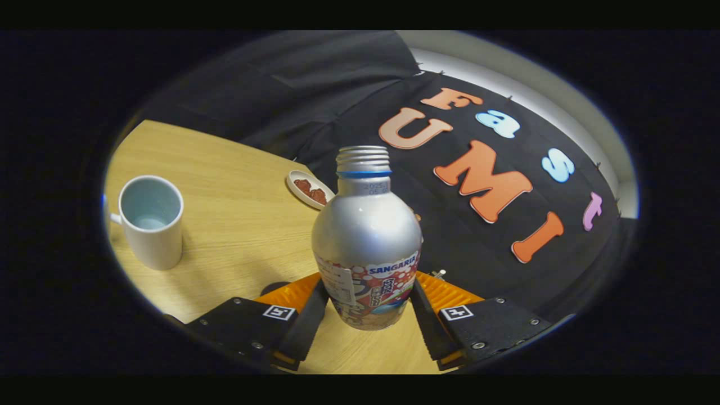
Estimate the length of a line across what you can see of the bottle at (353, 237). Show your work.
Actual span ~ 6.2 cm
Edges: (311, 237), (421, 237)
Span in pixels = 421 - 311 = 110 px
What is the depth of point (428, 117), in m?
0.810
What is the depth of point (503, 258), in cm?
63.9
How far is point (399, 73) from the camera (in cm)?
81.8
